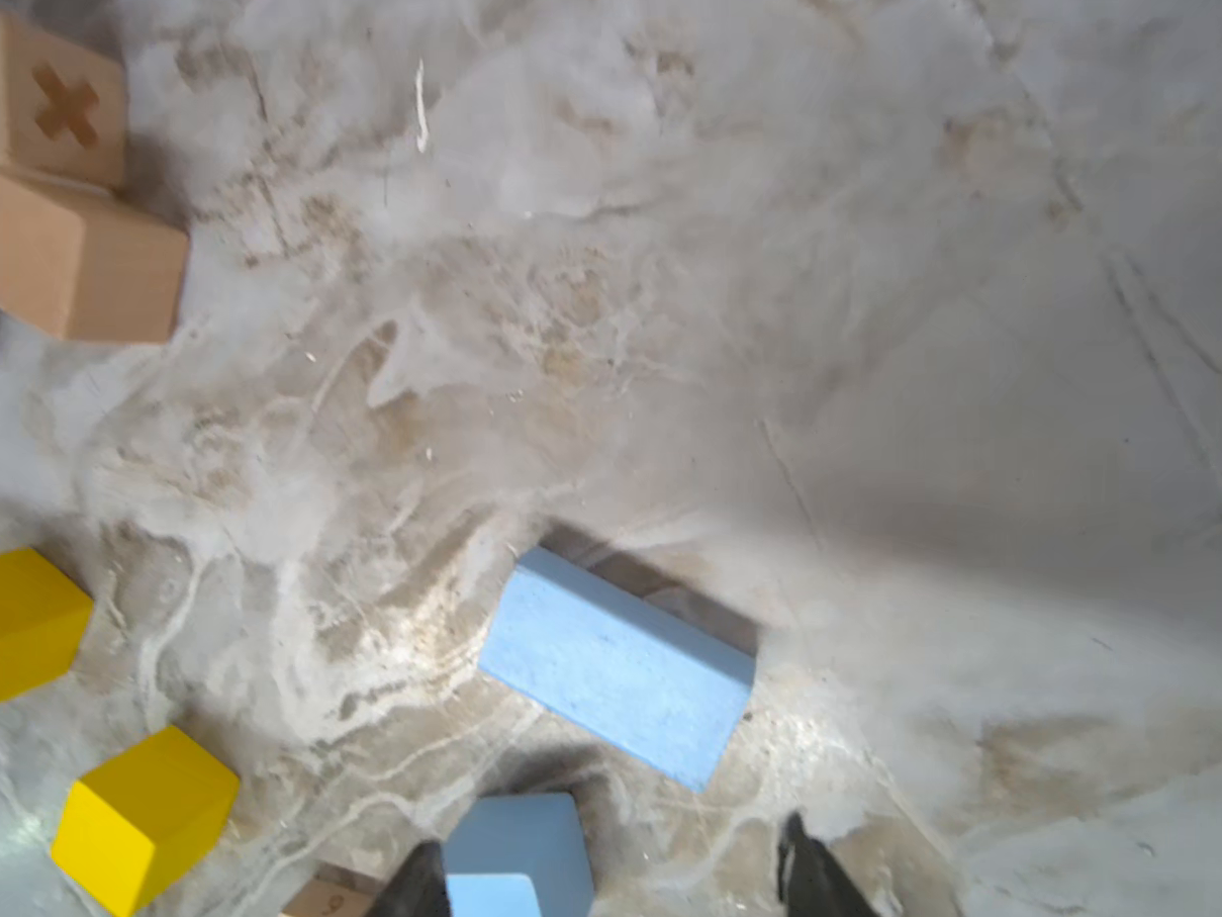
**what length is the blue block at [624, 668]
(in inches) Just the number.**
2.3

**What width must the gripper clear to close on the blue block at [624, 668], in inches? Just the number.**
1.2

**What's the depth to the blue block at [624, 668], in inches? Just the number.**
6.1

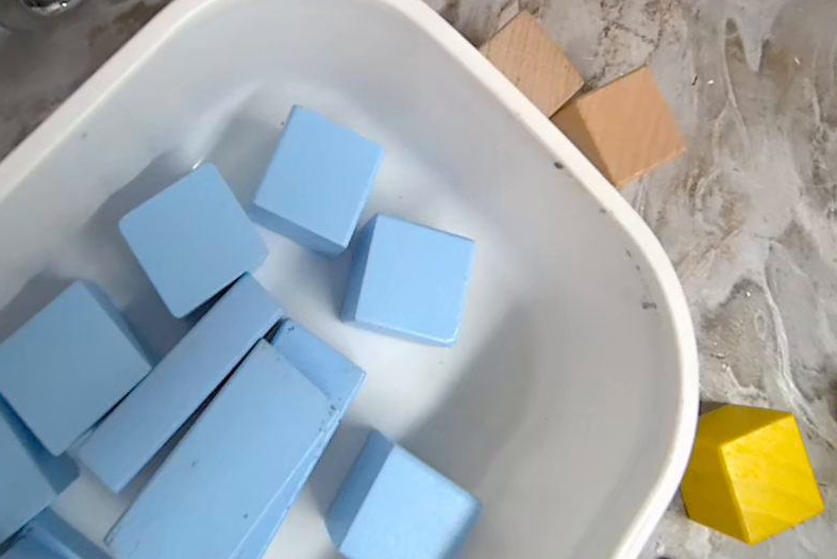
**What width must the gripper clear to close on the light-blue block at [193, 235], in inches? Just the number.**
1.2

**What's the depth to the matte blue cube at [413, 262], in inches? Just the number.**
8.1

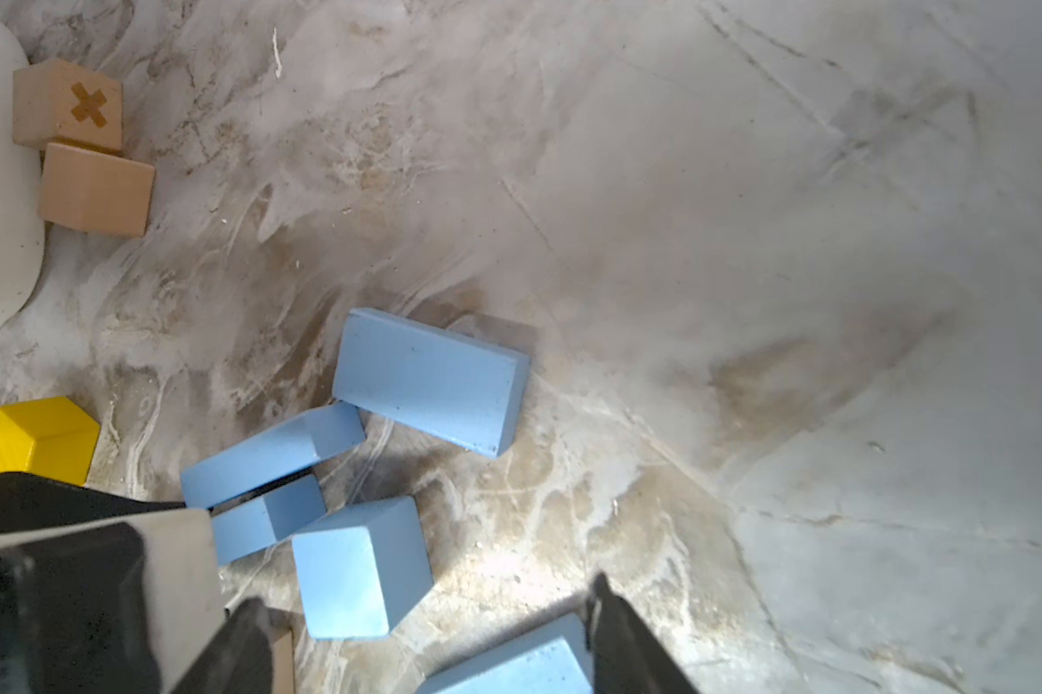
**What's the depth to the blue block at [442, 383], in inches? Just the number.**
7.2

